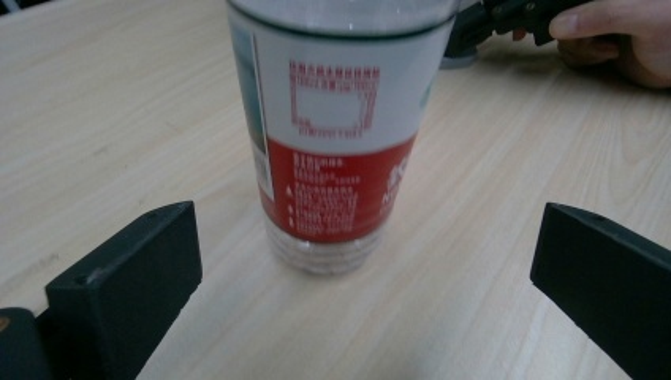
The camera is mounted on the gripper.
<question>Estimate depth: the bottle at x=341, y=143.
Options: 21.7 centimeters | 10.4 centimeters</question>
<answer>10.4 centimeters</answer>
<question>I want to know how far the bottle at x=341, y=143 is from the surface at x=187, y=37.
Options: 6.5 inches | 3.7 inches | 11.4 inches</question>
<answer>11.4 inches</answer>
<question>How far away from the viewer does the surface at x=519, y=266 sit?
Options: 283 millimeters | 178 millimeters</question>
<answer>178 millimeters</answer>
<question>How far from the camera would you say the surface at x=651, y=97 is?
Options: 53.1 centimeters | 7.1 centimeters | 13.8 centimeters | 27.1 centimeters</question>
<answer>27.1 centimeters</answer>
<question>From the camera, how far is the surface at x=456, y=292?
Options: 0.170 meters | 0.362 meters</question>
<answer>0.170 meters</answer>
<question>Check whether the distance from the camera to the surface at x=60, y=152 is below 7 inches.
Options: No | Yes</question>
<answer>No</answer>
